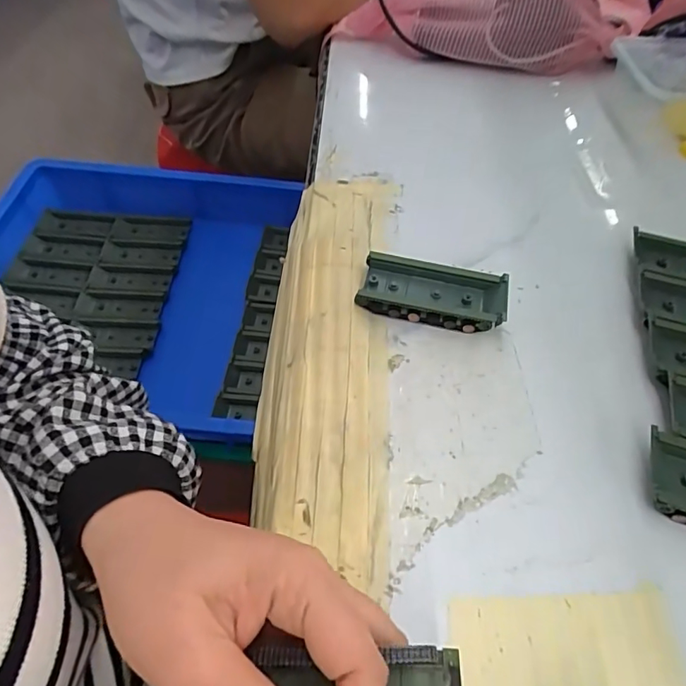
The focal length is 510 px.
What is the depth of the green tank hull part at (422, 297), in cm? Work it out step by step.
Endpoints: (359, 289), (507, 315)
Real span ≈ 10.4 cm
Span in pixels = sqrt((507 - 359)^2 + (315 - 289)^2) = 150 px
Distance from the camera = focal length * real span / span in pixels = 510 * 10.4 / 150 = 35.4 cm
